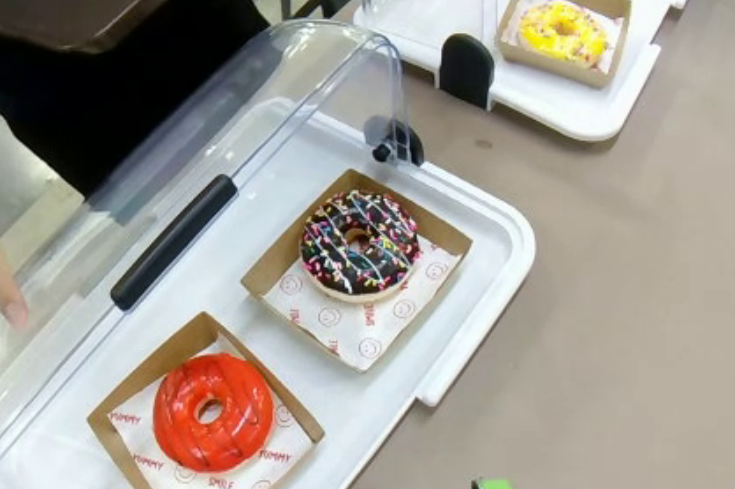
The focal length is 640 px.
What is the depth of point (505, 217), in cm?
49.9
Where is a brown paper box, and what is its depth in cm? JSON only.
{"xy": [435, 229], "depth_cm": 50.3}
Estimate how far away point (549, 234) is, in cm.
51.4
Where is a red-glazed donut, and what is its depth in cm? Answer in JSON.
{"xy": [204, 445], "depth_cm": 44.6}
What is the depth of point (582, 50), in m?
0.554
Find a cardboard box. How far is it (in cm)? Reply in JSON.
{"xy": [600, 0], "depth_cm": 59.2}
